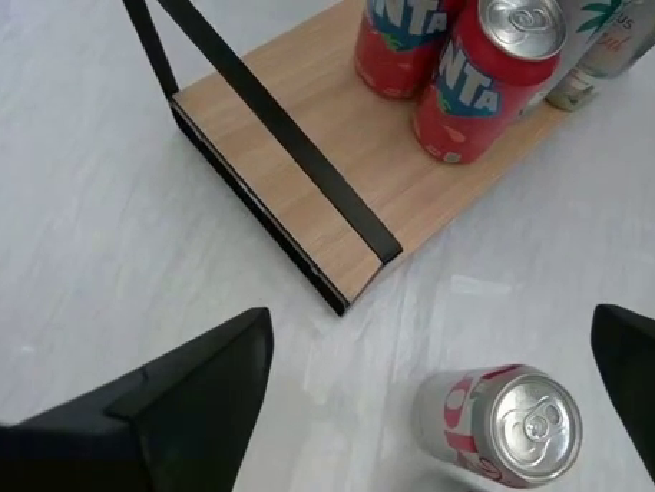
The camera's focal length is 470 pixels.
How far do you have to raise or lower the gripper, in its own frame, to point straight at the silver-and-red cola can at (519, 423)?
down by 11 cm
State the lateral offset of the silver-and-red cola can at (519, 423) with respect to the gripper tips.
right by 6 cm
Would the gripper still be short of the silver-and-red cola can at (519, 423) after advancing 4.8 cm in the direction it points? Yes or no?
yes
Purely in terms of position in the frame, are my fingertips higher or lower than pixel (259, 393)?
higher
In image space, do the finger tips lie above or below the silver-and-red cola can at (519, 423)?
above
